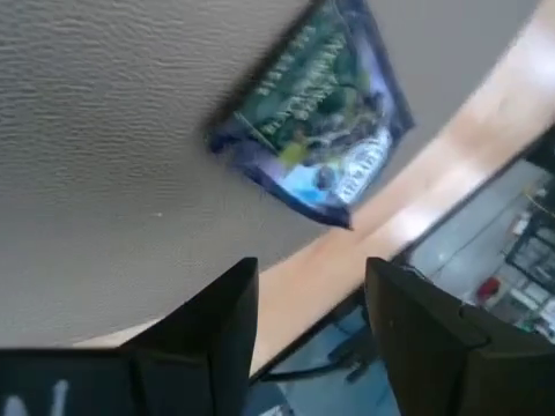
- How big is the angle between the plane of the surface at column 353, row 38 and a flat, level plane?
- 6°
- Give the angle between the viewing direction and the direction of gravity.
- 56°
